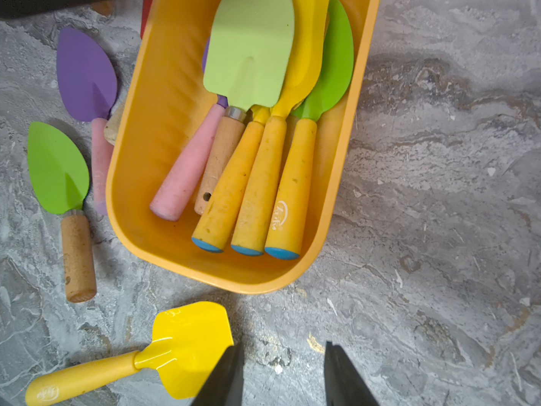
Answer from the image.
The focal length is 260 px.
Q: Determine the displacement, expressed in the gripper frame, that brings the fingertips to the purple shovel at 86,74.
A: left 22.3 cm; up 9.0 cm; forward 25.1 cm
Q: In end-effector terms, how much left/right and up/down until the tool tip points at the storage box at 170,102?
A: left 9.9 cm; up 6.9 cm
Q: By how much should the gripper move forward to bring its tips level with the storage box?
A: 16.6 cm
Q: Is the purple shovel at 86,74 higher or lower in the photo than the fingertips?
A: higher
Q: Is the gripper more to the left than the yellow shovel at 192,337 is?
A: no
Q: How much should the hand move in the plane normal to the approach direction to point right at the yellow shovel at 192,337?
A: left 8.3 cm; down 10.3 cm
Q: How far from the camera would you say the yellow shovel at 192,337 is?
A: 22.4 cm
